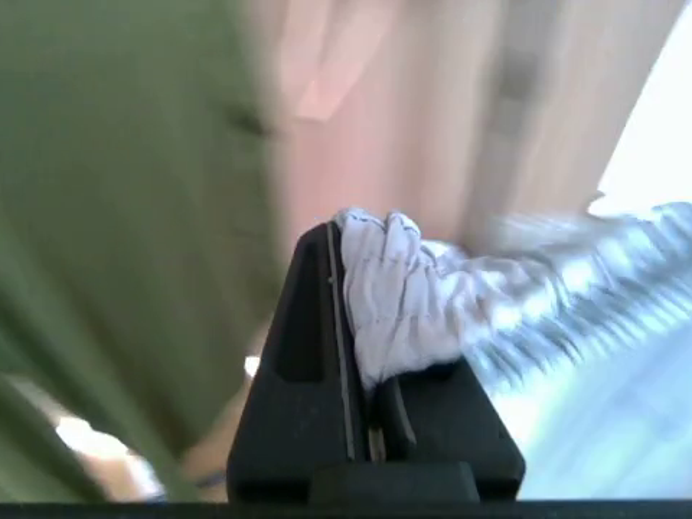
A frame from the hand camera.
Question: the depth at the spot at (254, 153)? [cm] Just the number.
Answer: 55

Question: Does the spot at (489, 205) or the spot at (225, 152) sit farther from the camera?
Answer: spot at (489, 205)

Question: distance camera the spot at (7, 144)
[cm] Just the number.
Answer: 25

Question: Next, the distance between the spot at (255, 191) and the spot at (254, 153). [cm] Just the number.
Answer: 5

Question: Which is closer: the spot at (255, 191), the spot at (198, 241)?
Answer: spot at (198, 241)

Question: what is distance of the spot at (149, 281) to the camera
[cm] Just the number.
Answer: 41

